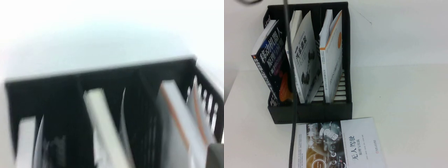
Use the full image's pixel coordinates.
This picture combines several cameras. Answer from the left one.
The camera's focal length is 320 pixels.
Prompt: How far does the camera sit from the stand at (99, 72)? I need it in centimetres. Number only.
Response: 41.0

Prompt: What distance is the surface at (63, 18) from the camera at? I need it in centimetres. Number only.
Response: 35.7

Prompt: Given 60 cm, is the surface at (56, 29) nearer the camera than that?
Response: Yes.

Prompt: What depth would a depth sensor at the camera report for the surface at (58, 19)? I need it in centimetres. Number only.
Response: 35.6

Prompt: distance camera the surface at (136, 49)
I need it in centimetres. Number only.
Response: 41.1

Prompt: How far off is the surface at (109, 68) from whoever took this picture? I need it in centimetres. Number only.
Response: 41.6

